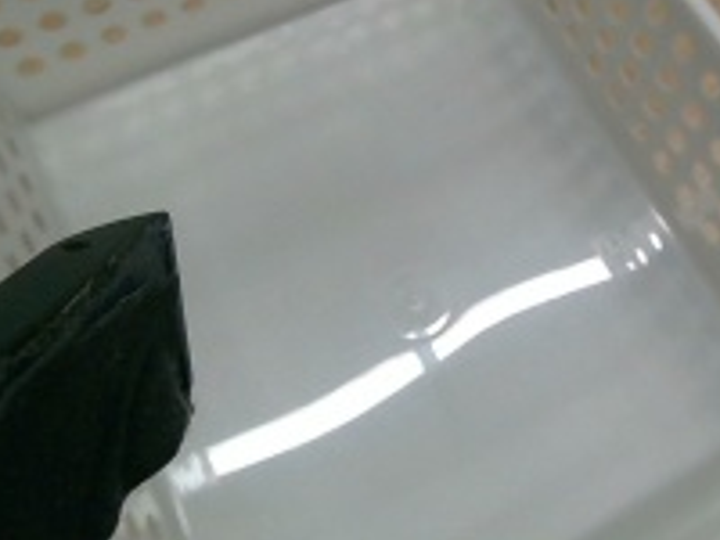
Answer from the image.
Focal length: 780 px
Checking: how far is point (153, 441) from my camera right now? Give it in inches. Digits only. 3.4
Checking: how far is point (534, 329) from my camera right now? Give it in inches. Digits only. 10.3
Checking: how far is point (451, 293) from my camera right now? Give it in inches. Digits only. 10.6
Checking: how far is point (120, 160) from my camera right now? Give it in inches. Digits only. 11.7
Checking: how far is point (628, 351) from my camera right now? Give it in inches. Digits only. 10.1
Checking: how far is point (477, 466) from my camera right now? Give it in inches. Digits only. 9.8
